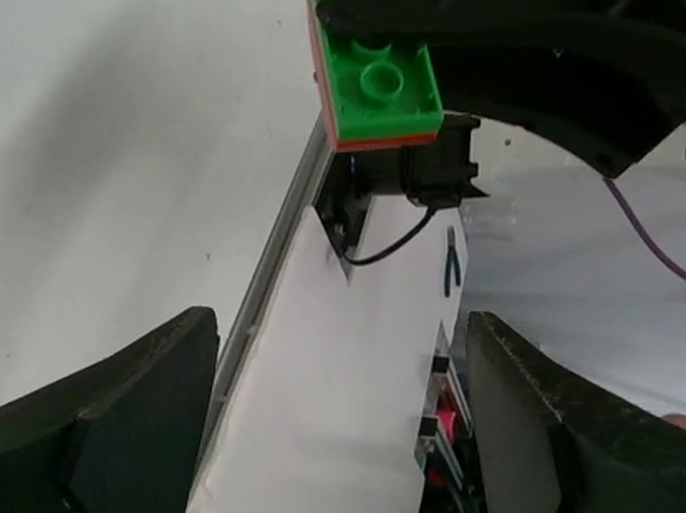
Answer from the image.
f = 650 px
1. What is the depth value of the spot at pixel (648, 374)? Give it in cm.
Approximately 162.7 cm.
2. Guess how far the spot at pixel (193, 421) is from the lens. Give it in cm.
The spot at pixel (193, 421) sits about 13.3 cm away.
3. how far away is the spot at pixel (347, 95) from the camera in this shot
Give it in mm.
Estimated at 193 mm.
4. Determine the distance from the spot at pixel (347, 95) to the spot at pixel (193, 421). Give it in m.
I get 0.106 m.
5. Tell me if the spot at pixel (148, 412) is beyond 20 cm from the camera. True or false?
False
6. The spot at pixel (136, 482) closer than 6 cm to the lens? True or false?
False
